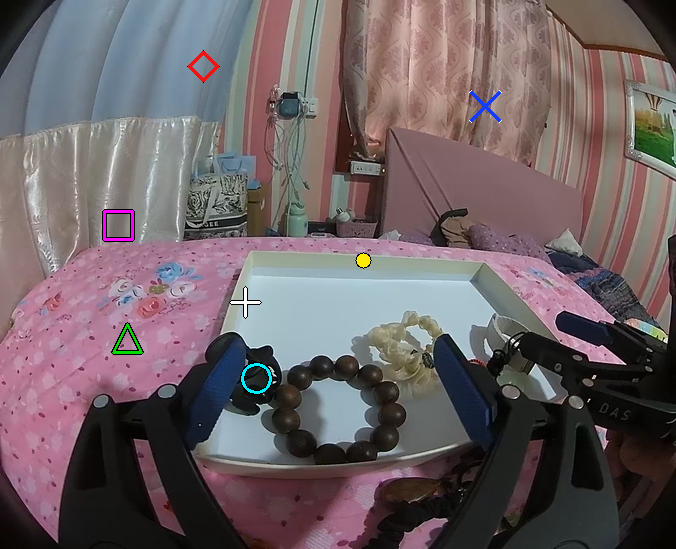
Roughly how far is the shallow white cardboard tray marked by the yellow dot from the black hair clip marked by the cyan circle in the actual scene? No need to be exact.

They're about 21 centimetres apart.

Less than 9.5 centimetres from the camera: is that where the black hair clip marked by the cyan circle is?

No

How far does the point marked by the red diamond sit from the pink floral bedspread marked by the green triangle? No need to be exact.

Close to 70 centimetres.

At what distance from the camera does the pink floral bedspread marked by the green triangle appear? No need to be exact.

Roughly 18 centimetres.

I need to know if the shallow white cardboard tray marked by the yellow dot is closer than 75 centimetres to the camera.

Yes

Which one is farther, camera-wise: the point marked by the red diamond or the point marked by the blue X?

The point marked by the blue X.

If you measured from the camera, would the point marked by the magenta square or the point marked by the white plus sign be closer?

It's the point marked by the white plus sign.

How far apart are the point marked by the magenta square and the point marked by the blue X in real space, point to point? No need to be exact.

About 166 centimetres, straight-line.

